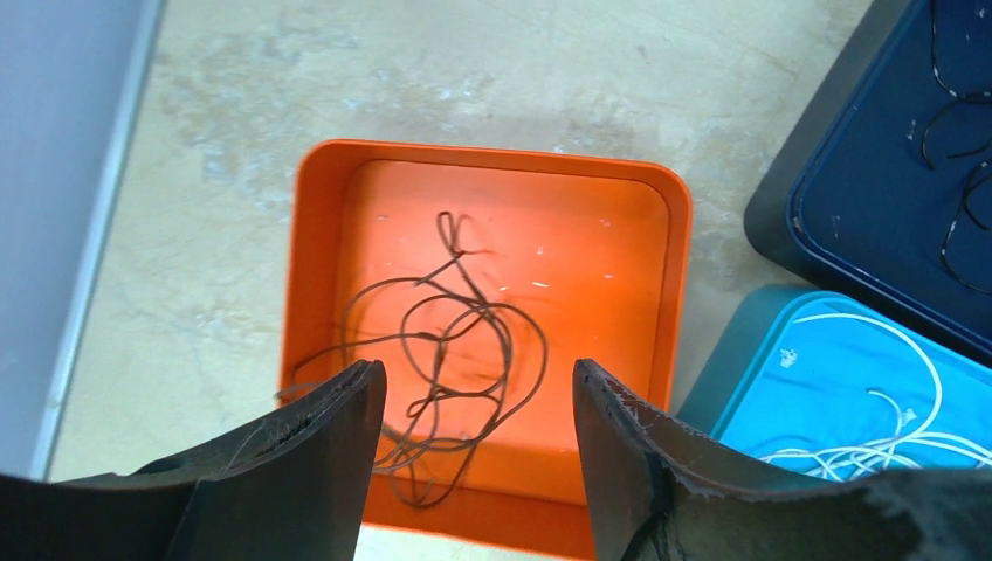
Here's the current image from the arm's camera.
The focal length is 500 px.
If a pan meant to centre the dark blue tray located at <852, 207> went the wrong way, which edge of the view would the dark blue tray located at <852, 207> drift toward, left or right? right
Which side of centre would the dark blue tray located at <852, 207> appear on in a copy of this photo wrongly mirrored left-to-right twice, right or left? right
